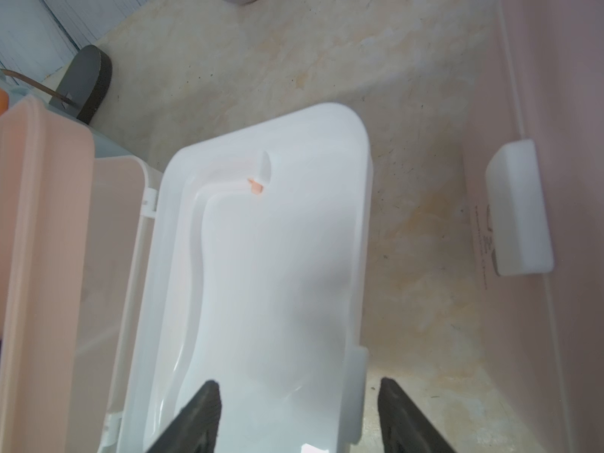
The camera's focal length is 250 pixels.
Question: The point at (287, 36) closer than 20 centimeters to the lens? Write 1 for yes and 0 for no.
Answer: 0

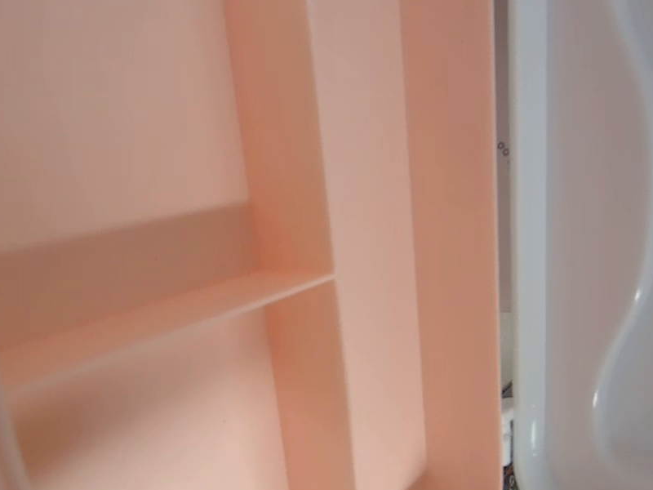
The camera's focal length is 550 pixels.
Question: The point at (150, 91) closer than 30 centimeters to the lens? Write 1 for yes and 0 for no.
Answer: 1

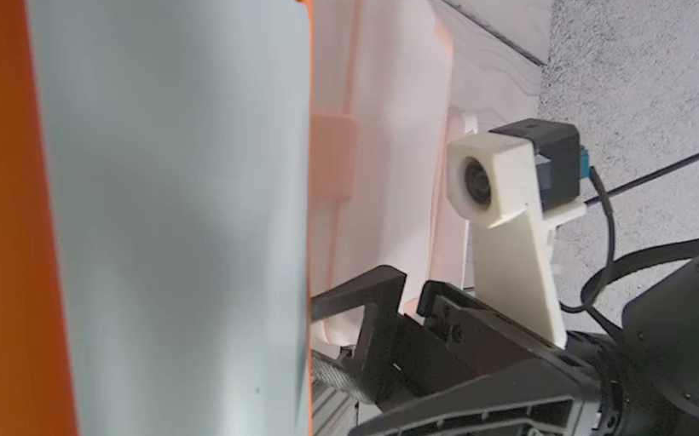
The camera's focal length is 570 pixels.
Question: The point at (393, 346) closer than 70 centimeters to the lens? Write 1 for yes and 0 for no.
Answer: 1

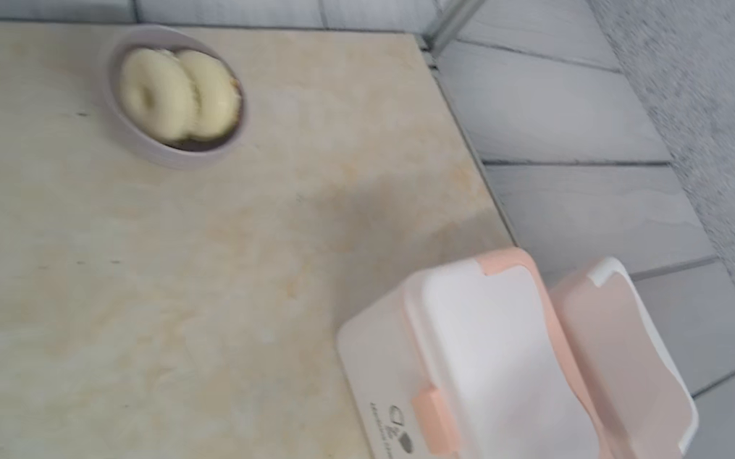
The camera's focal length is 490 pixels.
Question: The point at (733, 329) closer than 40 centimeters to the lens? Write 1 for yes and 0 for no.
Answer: 0

